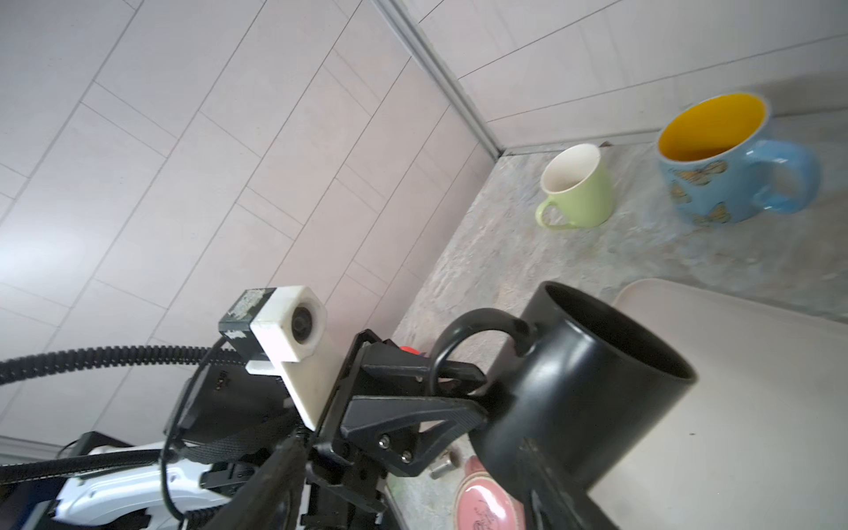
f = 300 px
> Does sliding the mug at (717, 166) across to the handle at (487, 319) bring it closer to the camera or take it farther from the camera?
closer
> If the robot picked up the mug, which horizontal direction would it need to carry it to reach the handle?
left
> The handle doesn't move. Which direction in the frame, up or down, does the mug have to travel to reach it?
down
